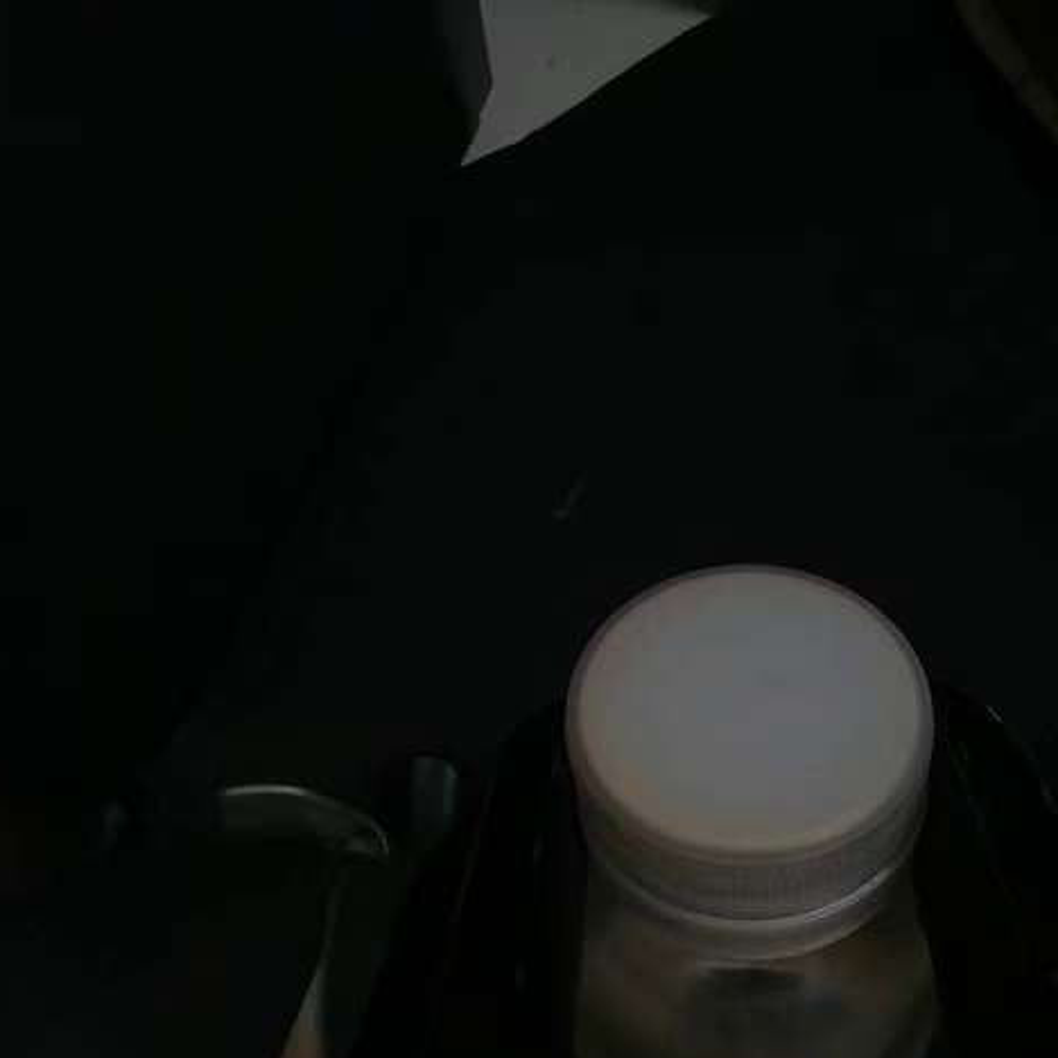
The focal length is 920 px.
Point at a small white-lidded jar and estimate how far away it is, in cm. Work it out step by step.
Location: (747, 733)
Edges: (584, 826), (918, 826)
Size in the image = 918 - 584 = 334 px
True size ≈ 2.9 cm
Distance from the camera = focal length · true size / size in the image = 920 · 2.9 / 334 = 8.0 cm
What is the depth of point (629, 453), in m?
0.645
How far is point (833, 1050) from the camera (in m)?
0.088
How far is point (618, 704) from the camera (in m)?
0.085
